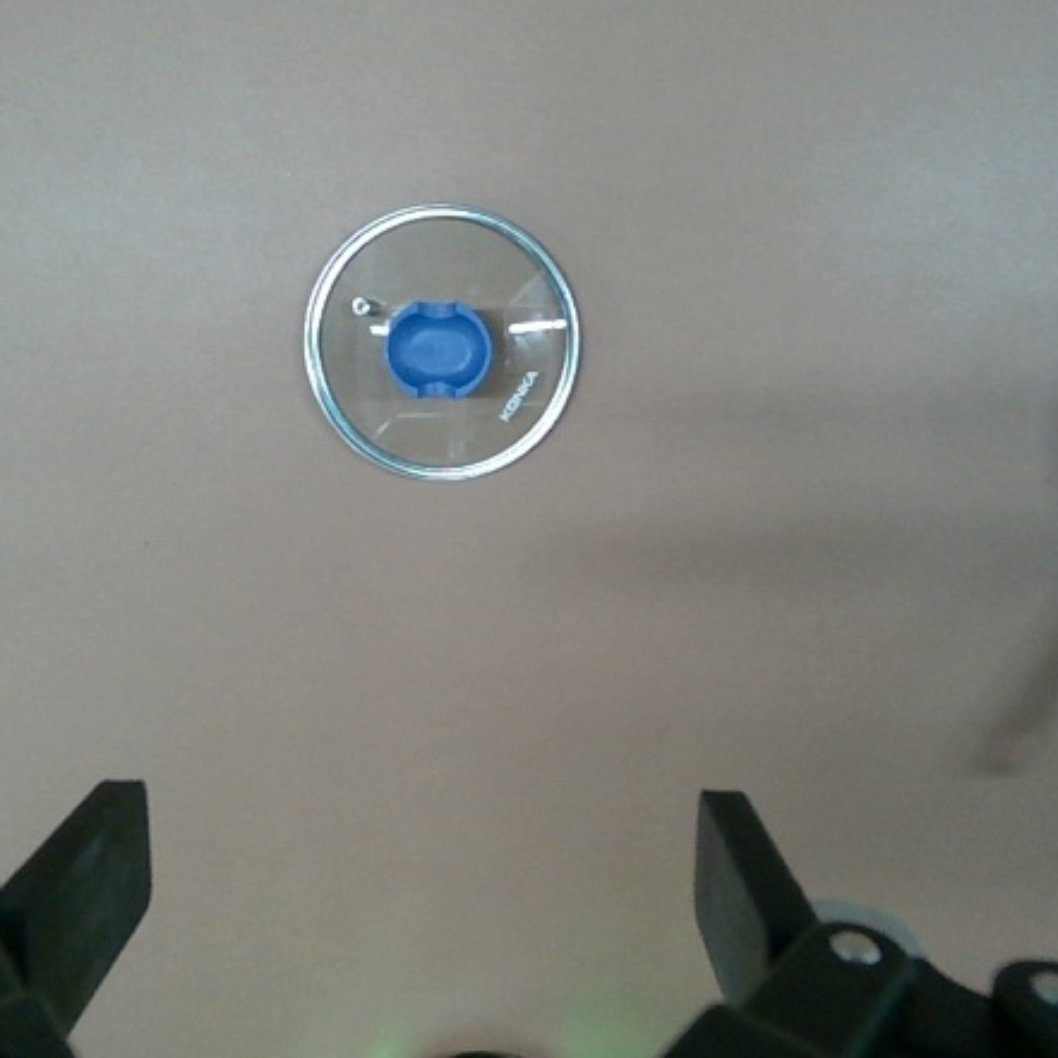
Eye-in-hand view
1. Ignore everything else; how wide is the lid seen at 440,325?
0.173 metres
